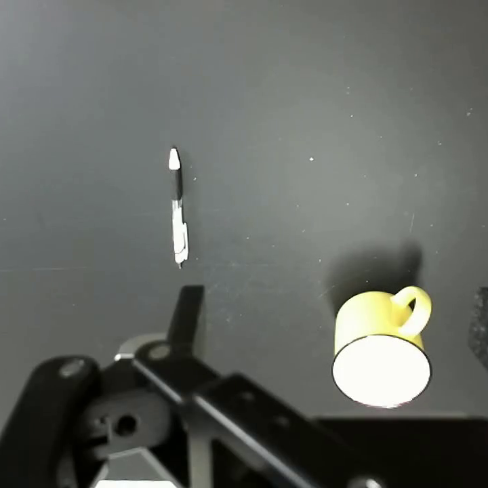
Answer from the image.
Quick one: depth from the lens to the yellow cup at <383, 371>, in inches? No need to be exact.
It's about 19 in away.
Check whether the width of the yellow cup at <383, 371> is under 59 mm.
no
